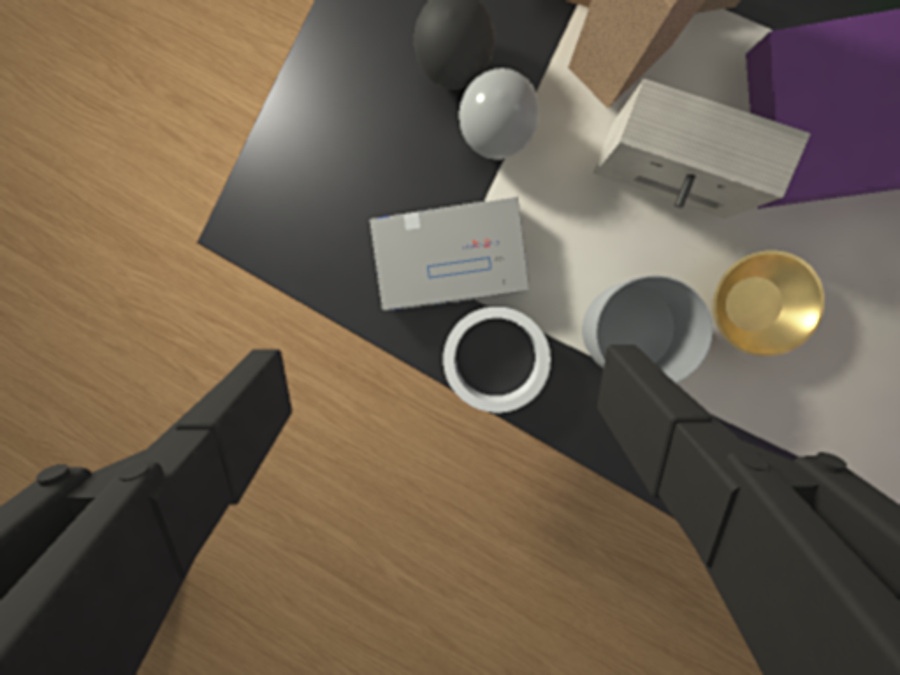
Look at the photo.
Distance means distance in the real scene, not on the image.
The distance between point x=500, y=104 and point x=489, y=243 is 10.4 cm.
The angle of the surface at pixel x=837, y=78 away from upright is 90°.
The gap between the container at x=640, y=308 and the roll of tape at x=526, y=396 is 3.3 cm.
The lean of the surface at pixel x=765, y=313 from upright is 90°.
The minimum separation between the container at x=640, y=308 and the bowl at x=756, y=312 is 2.1 cm.
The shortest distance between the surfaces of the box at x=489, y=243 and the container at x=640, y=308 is 5.5 cm.
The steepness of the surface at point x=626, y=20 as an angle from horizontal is 90°.
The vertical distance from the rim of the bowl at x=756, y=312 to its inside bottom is 1.8 cm.
